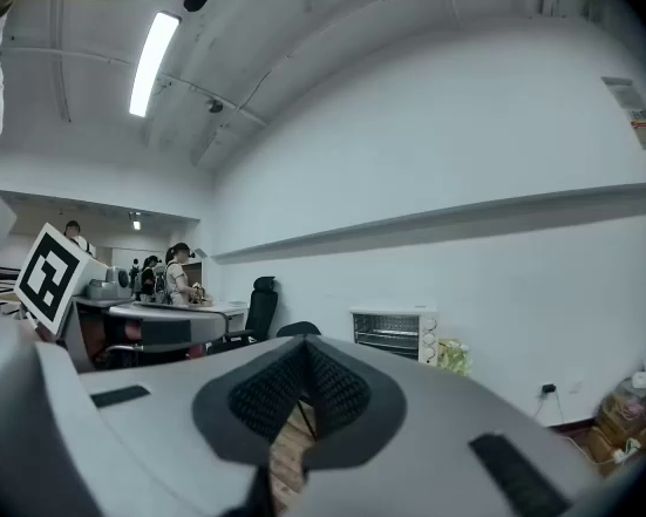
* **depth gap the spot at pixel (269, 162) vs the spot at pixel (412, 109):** 0.91 m
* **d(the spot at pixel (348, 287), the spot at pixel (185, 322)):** 1.30 m
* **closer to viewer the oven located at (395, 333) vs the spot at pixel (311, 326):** The oven located at (395, 333)
